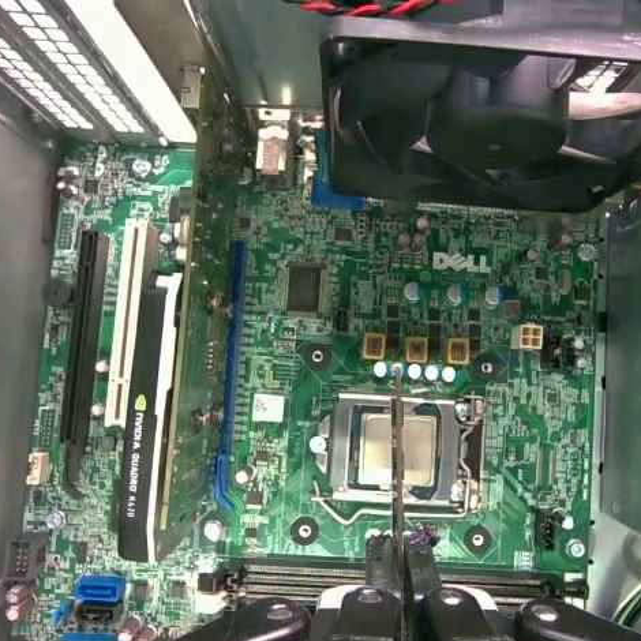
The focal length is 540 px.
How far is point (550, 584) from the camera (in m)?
0.23
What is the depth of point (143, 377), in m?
0.17
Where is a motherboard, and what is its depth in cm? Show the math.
Position in the image: (239, 314)
Opposite edges: (41, 365), (593, 392)
Span in pixels = sqrt((593 - 41)^2 + (392 - 365)^2) = 553 px
True span: about 24.3 cm
Distance = focal length * true span / span in pixels = 540 * 24.3 / 553 = 23.7 cm
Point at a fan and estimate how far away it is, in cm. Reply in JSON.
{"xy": [457, 115], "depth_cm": 13.6}
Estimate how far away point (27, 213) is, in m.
0.22
